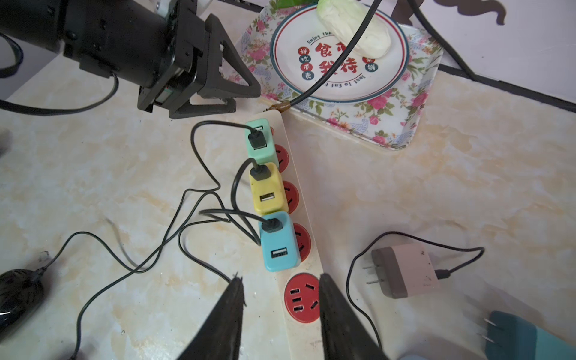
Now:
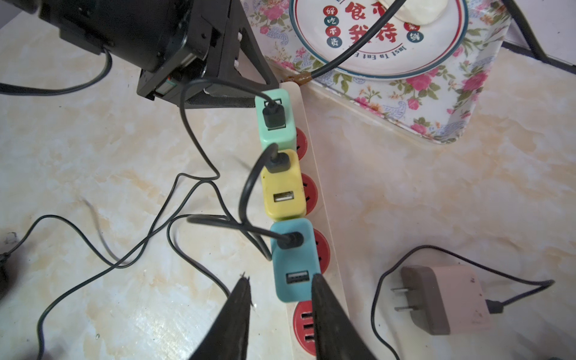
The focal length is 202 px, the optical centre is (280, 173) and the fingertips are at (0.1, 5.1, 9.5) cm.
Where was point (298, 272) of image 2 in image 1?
[279, 249]
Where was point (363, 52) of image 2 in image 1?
[331, 82]
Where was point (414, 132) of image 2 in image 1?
[374, 143]
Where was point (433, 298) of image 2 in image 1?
[393, 269]
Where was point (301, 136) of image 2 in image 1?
[284, 152]
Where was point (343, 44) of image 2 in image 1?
[315, 77]
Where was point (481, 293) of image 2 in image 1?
[429, 262]
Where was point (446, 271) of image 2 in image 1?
[402, 247]
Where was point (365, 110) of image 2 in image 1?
[335, 128]
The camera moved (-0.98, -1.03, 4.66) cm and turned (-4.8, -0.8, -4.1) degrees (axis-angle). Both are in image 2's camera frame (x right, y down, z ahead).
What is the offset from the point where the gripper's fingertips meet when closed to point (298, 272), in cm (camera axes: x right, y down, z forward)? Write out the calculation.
Same point in image 1: (279, 249)
Lens distortion: small
With the camera's turn undone = (279, 249) rotated by (4.8, 0.8, 4.1) degrees = (277, 230)
Parallax in y = 230 - 272 = -42 px
Pixels from centre = 230 - 173 = 57 px
Depth = (focal length × move down - pixels from centre × move ahead) / parallax = (202 × (-1.03) - 57 × 4.66) / (-42) = (-208.06 - 265.62) / (-42) = -473.68 / (-42) = 11.3 cm
Right of the camera ≈ 1.0 cm
Down from the camera ≈ 5.2 cm
Offset = (right, down, depth) - fingertips = (1.0, 5.2, 11.3) - (0.1, 5.1, 9.5) = (0.9, 0.1, 1.8) cm
Would the fingertips close on that exact spot? no
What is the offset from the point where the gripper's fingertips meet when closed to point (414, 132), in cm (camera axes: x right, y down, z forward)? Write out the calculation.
Same point in image 1: (374, 143)
Lens distortion: small
With the camera's turn undone = (374, 143) rotated by (4.8, 0.8, 4.1) degrees = (381, 132)
Parallax in x = 381 - 414 = -33 px
Pixels from centre = 381 - 280 = 101 px
Depth = (focal length × move right - pixels from centre × move ahead) / parallax = (202 × (-0.98) - 101 × 4.66) / (-33) = (-197.96 - 470.66) / (-33) = -668.62 / (-33) = 20.3 cm
Right of the camera ≈ 13.5 cm
Down from the camera ≈ -3.8 cm
Offset = (right, down, depth) - fingertips = (13.5, -3.8, 20.3) - (0.1, 5.1, 9.5) = (13.4, -8.9, 10.8) cm
Would the fingertips close on that exact spot? no
